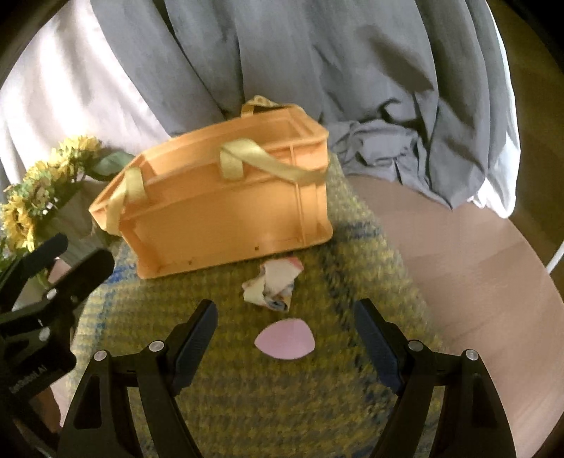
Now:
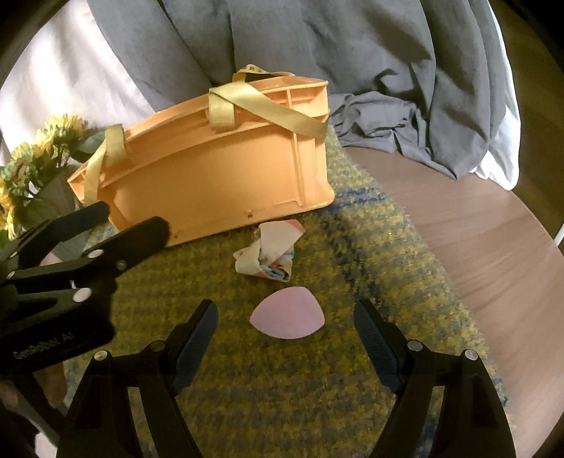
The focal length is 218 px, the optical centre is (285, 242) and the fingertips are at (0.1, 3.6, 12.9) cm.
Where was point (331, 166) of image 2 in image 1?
[333, 198]
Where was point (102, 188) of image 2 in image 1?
[123, 221]
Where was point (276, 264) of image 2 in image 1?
[278, 296]
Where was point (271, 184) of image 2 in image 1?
[275, 223]
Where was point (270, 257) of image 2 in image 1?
[273, 290]
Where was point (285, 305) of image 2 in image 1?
[284, 332]
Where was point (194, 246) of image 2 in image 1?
[206, 273]
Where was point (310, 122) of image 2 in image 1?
[310, 174]
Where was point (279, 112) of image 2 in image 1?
[282, 167]
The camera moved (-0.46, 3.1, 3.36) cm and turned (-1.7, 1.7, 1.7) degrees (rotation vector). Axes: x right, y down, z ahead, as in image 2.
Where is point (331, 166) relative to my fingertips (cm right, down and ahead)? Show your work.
In image 1: (333, 198)
Lens distortion: too large to triangulate
Depth by eye ≈ 31.3 cm
Right of the camera ≈ 7.1 cm
Down from the camera ≈ -11.6 cm
From the fingertips = (right, down, depth) - fingertips = (7.1, -11.6, 31.3) - (0.1, 3.6, 12.9) = (7.0, -15.2, 18.4) cm
Between the fingers? no
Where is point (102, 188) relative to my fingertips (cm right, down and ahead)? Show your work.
In image 1: (123, 221)
Lens distortion: too large to triangulate
Depth by eye ≈ 16.3 cm
Right of the camera ≈ -19.2 cm
Down from the camera ≈ -5.7 cm
From the fingertips = (right, down, depth) - fingertips = (-19.2, -5.7, 16.3) - (0.1, 3.6, 12.9) = (-19.3, -9.3, 3.4) cm
Between the fingers? no
